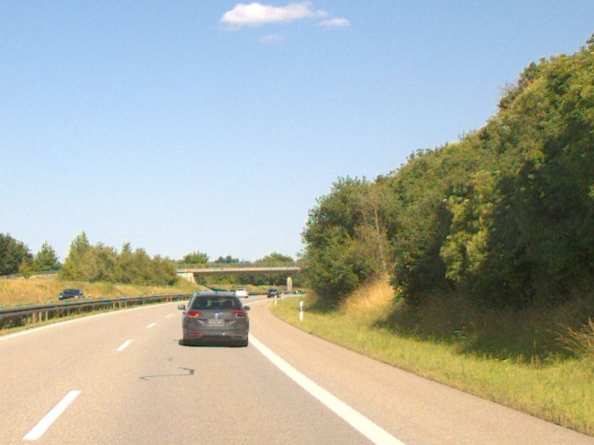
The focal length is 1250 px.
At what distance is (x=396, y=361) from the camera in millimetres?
26430

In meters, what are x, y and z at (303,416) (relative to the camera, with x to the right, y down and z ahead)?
(0.09, 2.23, 15.06)

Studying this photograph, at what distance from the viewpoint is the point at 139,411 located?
15.0 metres

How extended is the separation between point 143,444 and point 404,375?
11026mm

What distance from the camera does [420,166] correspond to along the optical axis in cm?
7968

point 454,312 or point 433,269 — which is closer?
point 454,312

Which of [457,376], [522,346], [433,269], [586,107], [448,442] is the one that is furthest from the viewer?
[433,269]

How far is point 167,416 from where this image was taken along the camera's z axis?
1462cm

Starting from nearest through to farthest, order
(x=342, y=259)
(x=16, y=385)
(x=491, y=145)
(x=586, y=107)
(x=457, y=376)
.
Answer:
(x=16, y=385), (x=457, y=376), (x=586, y=107), (x=491, y=145), (x=342, y=259)

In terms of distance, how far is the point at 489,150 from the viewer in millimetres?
40094

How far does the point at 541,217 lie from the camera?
32.8 metres

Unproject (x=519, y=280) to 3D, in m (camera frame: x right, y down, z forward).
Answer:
(6.17, 1.56, 35.51)

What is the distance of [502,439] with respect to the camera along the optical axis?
13108mm

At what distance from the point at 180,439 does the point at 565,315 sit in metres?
18.1

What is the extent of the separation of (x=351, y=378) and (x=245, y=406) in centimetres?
577

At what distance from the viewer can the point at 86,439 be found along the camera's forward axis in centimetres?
1232

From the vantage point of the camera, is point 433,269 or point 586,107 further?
point 433,269

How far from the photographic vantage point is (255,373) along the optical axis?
22.7 metres

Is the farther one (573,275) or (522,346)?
(573,275)

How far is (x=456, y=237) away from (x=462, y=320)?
12.3 feet

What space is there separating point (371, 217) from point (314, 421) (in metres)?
62.3

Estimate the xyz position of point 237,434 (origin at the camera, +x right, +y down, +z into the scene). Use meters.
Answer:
(-0.63, 2.12, 13.02)

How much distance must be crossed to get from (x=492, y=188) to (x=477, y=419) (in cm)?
2198
